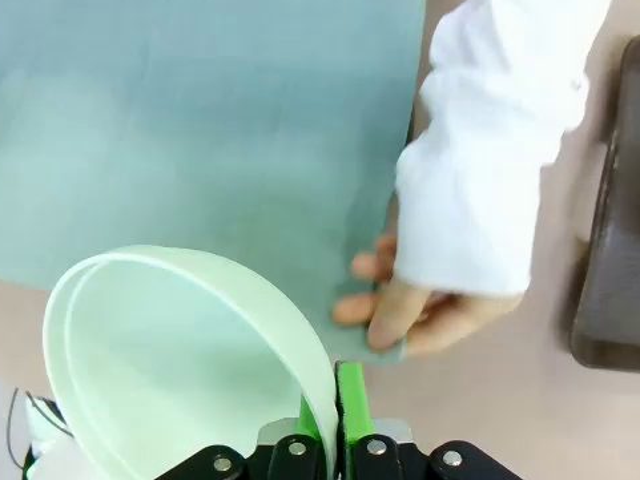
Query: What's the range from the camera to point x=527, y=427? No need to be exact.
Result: Relative to the camera, point x=527, y=427 sits at a depth of 40 cm.
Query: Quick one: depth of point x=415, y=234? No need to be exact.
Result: The range from the camera to point x=415, y=234 is 26 cm.
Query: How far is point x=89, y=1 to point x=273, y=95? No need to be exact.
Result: Going straight from point x=89, y=1 to point x=273, y=95 covers 19 cm.
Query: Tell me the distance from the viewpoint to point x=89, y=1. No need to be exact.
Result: Point x=89, y=1 lies at roughly 35 cm from the camera.
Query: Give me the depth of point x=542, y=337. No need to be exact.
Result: Seen from the camera, point x=542, y=337 lies at a depth of 39 cm.
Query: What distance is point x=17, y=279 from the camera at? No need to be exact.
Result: Point x=17, y=279 sits 39 cm from the camera.
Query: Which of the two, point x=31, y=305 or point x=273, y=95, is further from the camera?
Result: Measured from the camera, the farther of point x=31, y=305 and point x=273, y=95 is point x=31, y=305.
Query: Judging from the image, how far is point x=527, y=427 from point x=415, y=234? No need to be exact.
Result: Measured in 3D, the distance from point x=527, y=427 to point x=415, y=234 is 27 cm.
